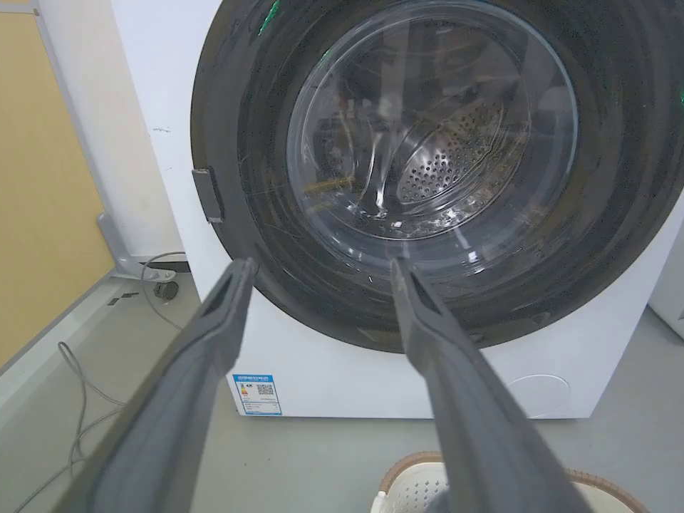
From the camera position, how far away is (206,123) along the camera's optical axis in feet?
1.09

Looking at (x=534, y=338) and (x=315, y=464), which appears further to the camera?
(x=315, y=464)

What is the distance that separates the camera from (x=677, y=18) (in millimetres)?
259

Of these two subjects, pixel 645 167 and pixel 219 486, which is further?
pixel 219 486

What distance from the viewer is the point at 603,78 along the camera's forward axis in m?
0.31

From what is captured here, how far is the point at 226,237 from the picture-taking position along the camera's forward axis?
39.5cm

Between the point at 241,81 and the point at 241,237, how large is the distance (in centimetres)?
16.5

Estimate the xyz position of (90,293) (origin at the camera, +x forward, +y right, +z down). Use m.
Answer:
(0.951, -0.714, 0.105)

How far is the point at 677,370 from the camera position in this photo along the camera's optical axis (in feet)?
2.24

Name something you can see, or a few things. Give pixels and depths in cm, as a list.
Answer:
- door [625,179]: 33.6 cm

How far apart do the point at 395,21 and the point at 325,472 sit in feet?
2.05

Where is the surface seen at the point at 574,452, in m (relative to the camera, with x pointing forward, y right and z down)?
(0.568, 0.376, 0.318)

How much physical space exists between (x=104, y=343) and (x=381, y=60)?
94.9cm

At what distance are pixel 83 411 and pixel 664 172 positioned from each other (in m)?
1.01

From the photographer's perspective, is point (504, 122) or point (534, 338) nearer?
point (504, 122)

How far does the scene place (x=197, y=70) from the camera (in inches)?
12.32

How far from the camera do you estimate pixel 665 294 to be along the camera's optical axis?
2.521 ft

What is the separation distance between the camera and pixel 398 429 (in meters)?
0.62
